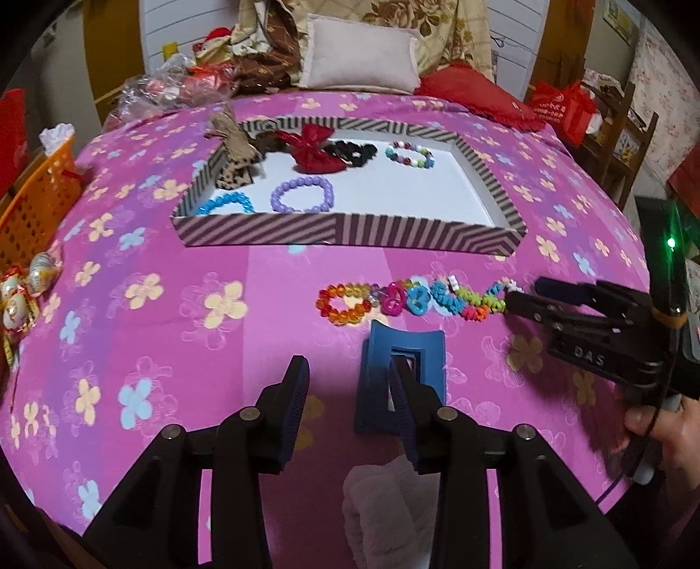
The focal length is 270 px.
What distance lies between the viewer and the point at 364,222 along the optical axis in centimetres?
20.6

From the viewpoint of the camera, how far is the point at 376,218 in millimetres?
202

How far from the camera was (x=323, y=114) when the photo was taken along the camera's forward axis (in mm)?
420

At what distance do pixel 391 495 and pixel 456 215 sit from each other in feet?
0.875

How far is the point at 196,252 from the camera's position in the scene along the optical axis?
0.716ft

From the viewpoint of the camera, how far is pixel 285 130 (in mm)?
332

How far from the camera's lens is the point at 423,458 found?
0.211 feet

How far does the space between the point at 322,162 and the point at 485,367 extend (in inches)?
10.75

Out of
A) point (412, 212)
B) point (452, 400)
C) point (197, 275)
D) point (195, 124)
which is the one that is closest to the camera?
point (452, 400)

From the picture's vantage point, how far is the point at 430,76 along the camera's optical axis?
68.6cm

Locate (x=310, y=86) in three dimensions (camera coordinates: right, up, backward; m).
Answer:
(-0.127, 0.666, -0.669)

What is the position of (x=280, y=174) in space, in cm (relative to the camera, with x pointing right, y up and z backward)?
(-8.3, 14.1, -28.9)

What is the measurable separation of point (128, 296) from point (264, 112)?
44.9 cm

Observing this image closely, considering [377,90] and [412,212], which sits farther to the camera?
[377,90]

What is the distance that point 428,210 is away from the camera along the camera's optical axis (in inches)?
10.62

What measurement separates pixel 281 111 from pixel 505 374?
1.847 feet
